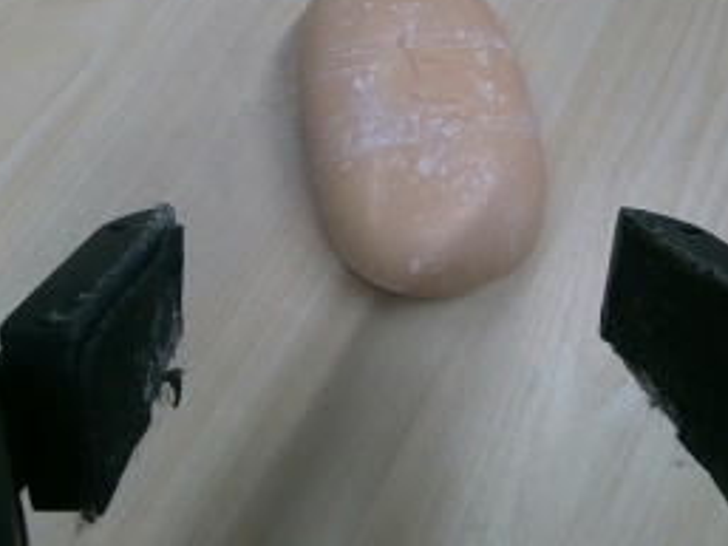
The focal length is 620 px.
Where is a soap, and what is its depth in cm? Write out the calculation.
Pixel: (420, 128)
Edges: (304, 153), (531, 103)
Size in pixels = sqrt((531 - 304)**2 + (153 - 103)**2) = 232 px
Physical size ~ 5.7 cm
Distance = focal length * physical size / size in pixels = 620 * 5.7 / 232 = 15.2 cm
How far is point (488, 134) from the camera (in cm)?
14.4
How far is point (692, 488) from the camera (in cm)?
14.6
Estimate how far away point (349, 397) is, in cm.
14.7
